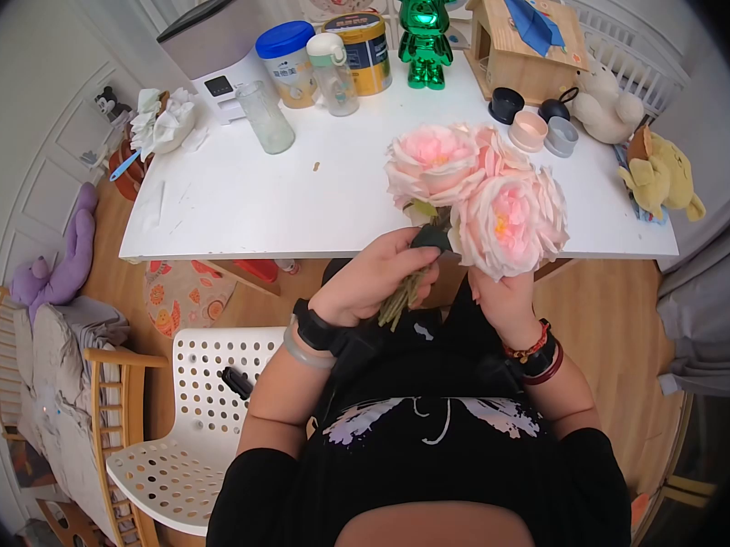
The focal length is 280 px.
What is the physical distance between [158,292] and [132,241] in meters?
1.05

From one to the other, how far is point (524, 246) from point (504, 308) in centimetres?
7.4

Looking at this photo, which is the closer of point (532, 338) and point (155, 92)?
point (532, 338)

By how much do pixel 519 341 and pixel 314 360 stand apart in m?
0.23

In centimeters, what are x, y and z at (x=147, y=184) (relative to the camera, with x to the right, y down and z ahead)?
(-59.1, -24.2, 56.6)

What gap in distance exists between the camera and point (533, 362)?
0.865 ft

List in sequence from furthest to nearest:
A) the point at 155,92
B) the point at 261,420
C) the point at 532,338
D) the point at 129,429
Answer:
the point at 129,429, the point at 155,92, the point at 261,420, the point at 532,338

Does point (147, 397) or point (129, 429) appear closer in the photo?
point (129, 429)

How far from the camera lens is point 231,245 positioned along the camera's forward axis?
0.48 meters

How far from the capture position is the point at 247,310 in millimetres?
1212

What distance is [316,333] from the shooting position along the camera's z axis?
285 mm

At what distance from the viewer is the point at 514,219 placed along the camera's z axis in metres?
0.19

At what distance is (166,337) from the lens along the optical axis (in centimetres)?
126.2

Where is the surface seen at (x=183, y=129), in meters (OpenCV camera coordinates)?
(-0.459, -0.369, 0.534)

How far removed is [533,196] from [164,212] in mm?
698

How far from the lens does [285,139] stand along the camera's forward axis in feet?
1.63

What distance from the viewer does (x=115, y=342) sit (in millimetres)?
960

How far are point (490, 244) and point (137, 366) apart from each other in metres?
1.54

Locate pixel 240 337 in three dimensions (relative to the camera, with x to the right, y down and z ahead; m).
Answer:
(-0.363, 0.190, 0.752)

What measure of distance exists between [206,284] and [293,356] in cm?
125.2

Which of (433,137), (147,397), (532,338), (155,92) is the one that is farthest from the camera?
(147,397)

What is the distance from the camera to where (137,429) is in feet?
2.93
